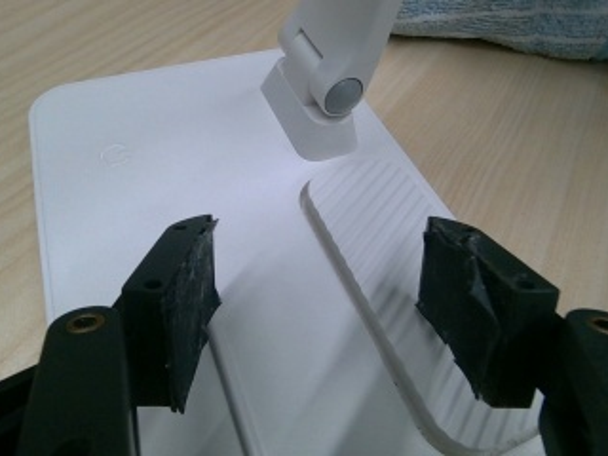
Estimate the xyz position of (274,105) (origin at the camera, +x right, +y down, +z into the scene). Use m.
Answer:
(-0.012, -0.048, 0.160)

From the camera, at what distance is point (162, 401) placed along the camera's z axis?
0.227 ft

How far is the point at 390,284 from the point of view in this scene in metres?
0.121

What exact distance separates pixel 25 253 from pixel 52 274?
0.024 meters

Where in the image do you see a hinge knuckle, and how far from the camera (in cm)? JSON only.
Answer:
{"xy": [329, 97], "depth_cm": 13.5}

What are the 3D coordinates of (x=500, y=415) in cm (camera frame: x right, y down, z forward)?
(4.7, 4.5, 10.1)

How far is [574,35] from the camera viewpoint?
0.227 metres

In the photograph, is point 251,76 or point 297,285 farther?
point 251,76

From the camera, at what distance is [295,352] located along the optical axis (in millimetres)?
111

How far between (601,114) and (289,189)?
17.8 cm

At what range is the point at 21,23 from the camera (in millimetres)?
194

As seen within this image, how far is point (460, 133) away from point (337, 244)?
100mm

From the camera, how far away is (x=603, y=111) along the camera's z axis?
21.7 cm

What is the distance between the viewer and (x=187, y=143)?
14.4cm

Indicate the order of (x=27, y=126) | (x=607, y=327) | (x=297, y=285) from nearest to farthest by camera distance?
(x=607, y=327), (x=297, y=285), (x=27, y=126)

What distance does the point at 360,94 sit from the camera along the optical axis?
0.141 meters

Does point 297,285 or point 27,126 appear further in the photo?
point 27,126

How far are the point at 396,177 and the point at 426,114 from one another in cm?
6.5

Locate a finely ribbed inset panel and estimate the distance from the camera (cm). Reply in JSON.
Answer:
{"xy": [386, 228], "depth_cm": 13.2}
